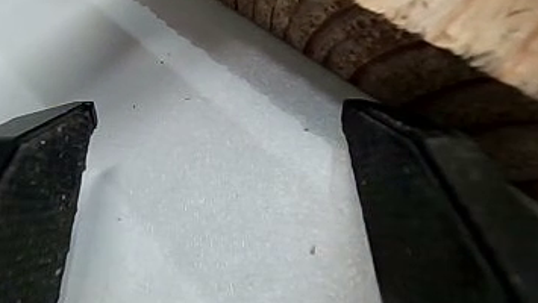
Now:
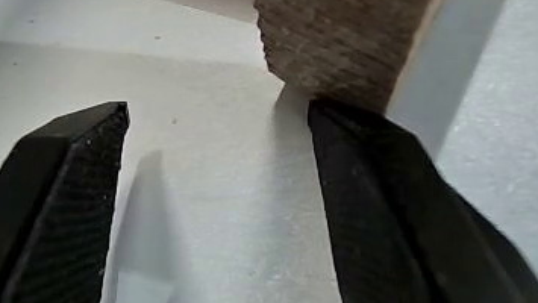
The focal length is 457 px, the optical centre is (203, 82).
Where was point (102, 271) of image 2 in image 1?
on the gripper
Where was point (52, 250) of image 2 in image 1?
on the gripper
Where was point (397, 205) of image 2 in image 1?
on the gripper
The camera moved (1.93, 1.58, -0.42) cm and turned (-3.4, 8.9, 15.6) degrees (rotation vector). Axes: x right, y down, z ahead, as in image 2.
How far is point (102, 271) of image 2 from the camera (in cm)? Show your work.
Match in image 1: it moves with the camera, so can't triangulate
Depth by eye: about 7.9 cm
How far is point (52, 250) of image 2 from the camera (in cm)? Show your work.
Match in image 1: it moves with the camera, so can't triangulate
Depth by eye: about 6.4 cm
